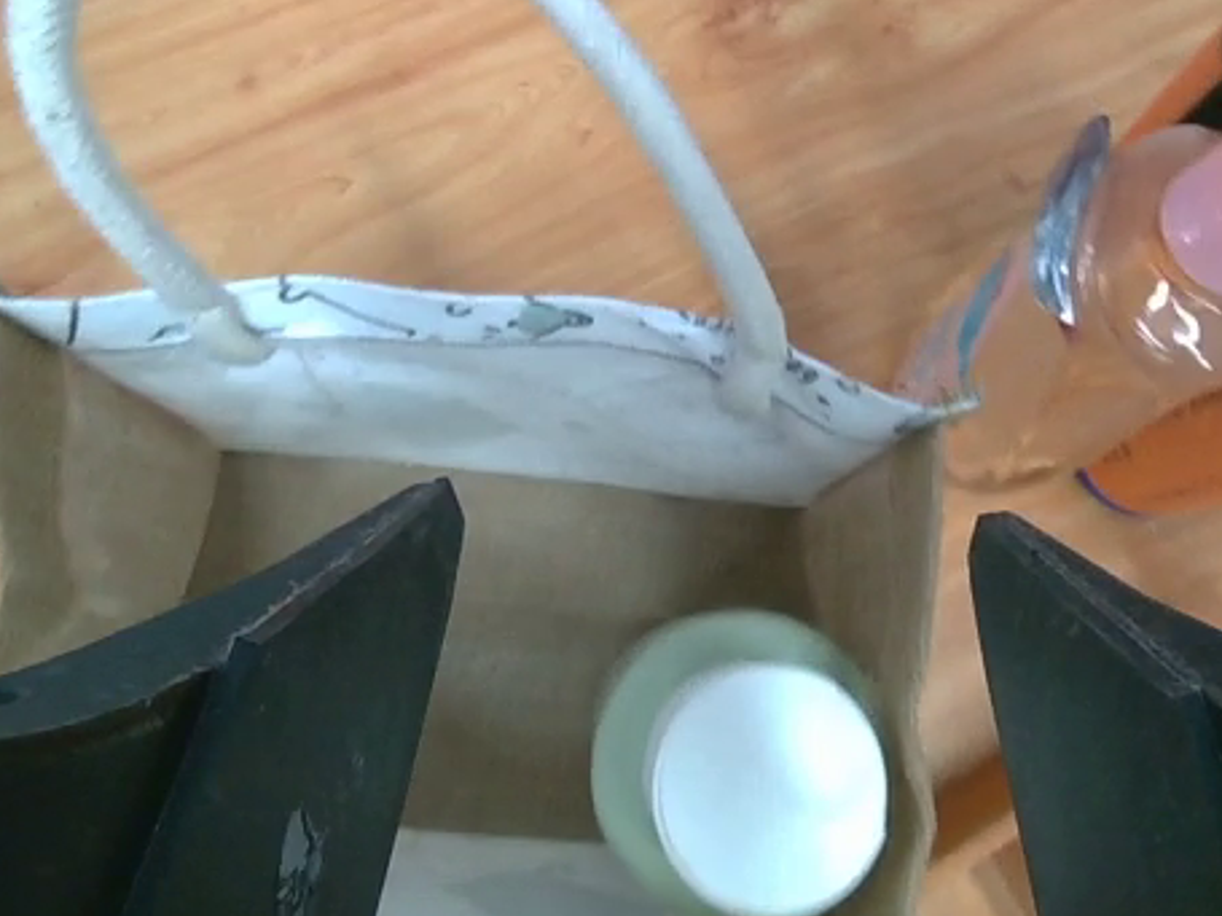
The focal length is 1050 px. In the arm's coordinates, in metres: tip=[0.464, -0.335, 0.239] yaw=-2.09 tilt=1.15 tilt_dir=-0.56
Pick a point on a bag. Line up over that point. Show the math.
Bag: pixel (487, 372)
Spot straight below the gripper: (649, 618)
Error right in the picture ≈ -0.047 m
Error up in the picture ≈ 0.052 m
Picture right, in the arm's axes = (cos(yaw), sin(yaw)) = (cos(-2.09), sin(-2.09)) = (-0.496, -0.868)
Picture up, in the arm's axes = (-sin(yaw), cos(yaw)) = (0.868, -0.496)
Move = error right * picture right + error up * picture up = -0.047 * (-0.496, -0.868) + 0.052 * (0.868, -0.496) = (0.068, 0.015) m
Target = tip + move = (0.464, -0.335) + (0.068, 0.015) = (0.532, -0.320) m
Length of the move = sqrt(0.068^2 + 0.015^2) = 0.070 m
Lined up before the move (within 0.02 m)? 0.070 >= 0.02, so no
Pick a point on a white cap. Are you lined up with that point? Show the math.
White cap: pixel (756, 780)
Spot straight below the gripper: (649, 618)
Error right in the picture ≈ 0.016 m
Error up in the picture ≈ -0.039 m
Picture right, in the arm's axes = (cos(yaw), sin(yaw)) = (cos(-2.09), sin(-2.09)) = (-0.496, -0.868)
Picture up, in the arm's axes = (-sin(yaw), cos(yaw)) = (0.868, -0.496)
Move = error right * picture right + error up * picture up = 0.016 * (-0.496, -0.868) + (-0.039) * (0.868, -0.496) = (-0.042, 0.005) m
Target = tip + move = (0.464, -0.335) + (-0.042, 0.005) = (0.422, -0.330) m
Length of the move = sqrt((-0.042)^2 + 0.005^2) = 0.042 m
Lined up (within 0.02 m)? 0.042 >= 0.02, so no
